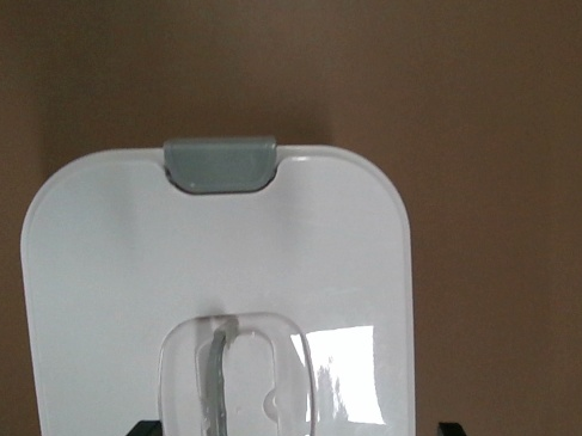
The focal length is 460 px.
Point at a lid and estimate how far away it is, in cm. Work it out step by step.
Pixel: (244, 318)
Edges: (34, 357), (411, 348)
Size in the image = sqrt((411 - 34)^2 + (357 - 348)^2) = 377 px
True size: about 23.5 cm
Distance from the camera = focal length * true size / size in the image = 460 * 23.5 / 377 = 28.7 cm
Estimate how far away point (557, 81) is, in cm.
47.2
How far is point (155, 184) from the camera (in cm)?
26.8
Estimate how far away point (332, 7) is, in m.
0.423
